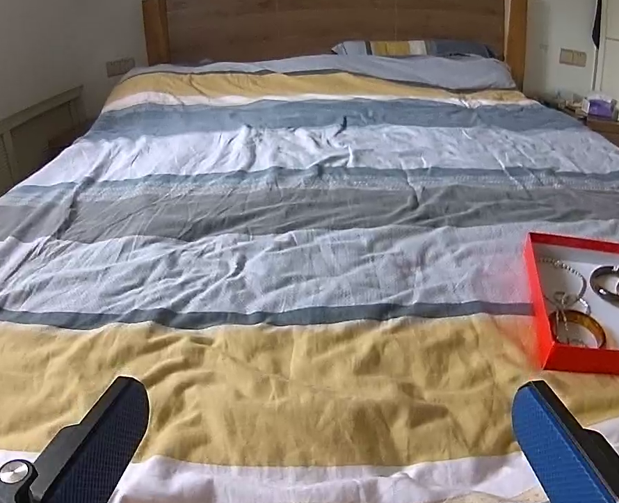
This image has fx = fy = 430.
1. Is the separation between the wooden headboard near (332, 17) and the camera under 100 cm?
no
2. Give me the range from the camera to the spot at (580, 323). In centimetres, please.
~41.4 cm
3. How far are the spot at (79, 392) and the wooden headboard near (332, 17) from each other (centimetres)?
~189.0 cm
4. Tell which is farther away: the spot at (444, 253) or the spot at (207, 197).
the spot at (207, 197)
5. Please estimate how far the spot at (231, 261) lies from the spot at (523, 59). In centimetres, please.
~192.6 cm
